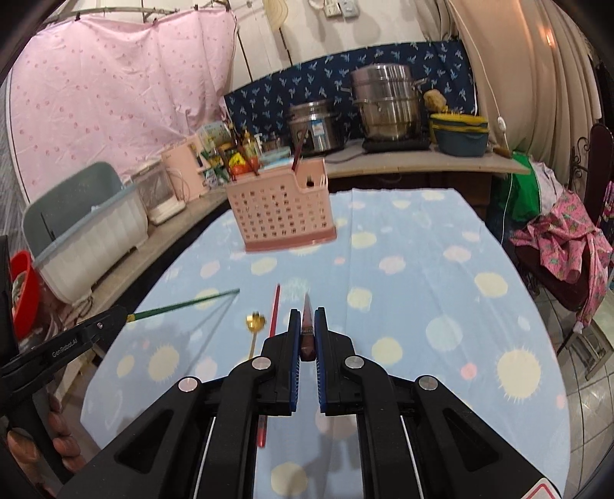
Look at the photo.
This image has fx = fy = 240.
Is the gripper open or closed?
Nearly closed
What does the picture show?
A black gripper reaches over a cloth-covered table with a gold spoon, thin sticks and a pink basket, with large metal pots on a counter behind.
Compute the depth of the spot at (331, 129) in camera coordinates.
972 millimetres.
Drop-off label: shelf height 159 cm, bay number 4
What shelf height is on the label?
The label gives a shelf height of 159 cm.
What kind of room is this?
A home kitchen
